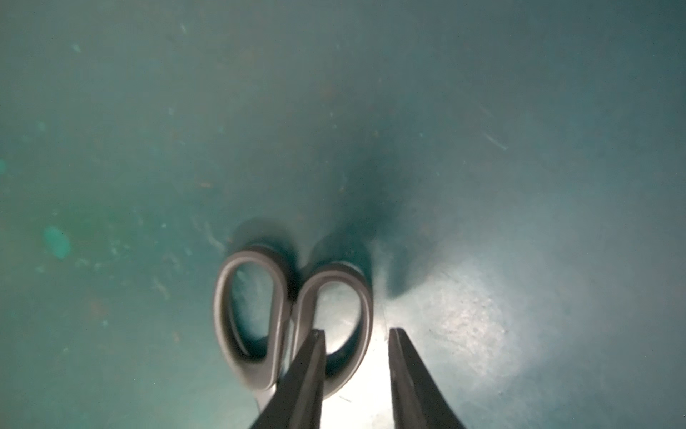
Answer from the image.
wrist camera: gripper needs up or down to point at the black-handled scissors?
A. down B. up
A
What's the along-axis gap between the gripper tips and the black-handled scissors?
0.9 centimetres
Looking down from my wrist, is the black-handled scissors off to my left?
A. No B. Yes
B
